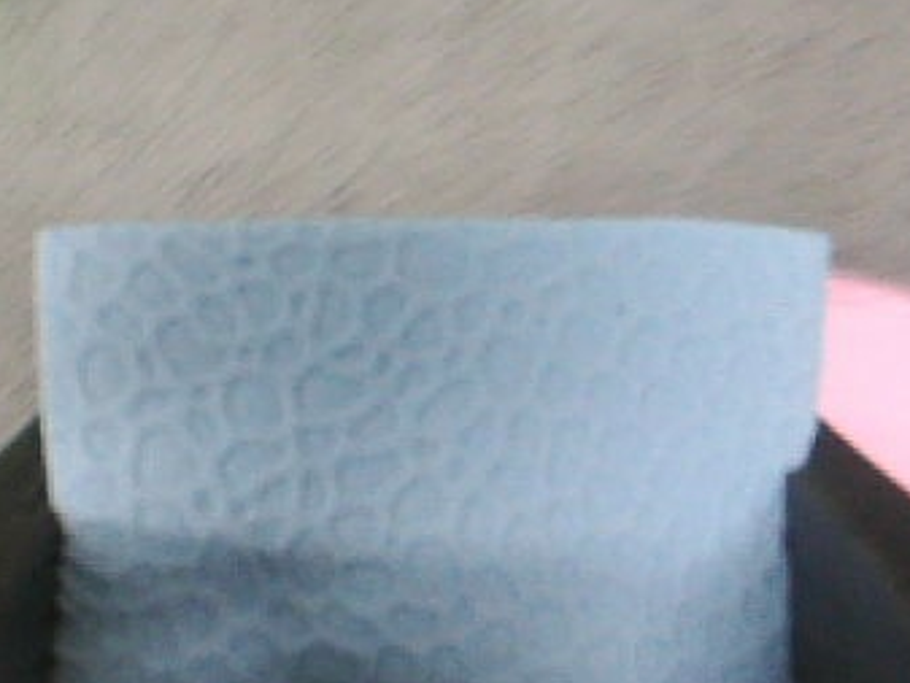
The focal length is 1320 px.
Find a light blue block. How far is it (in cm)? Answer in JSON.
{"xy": [417, 495], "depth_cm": 9.1}
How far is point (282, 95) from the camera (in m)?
0.31
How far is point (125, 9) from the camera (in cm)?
31.9
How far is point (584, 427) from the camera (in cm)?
9.2
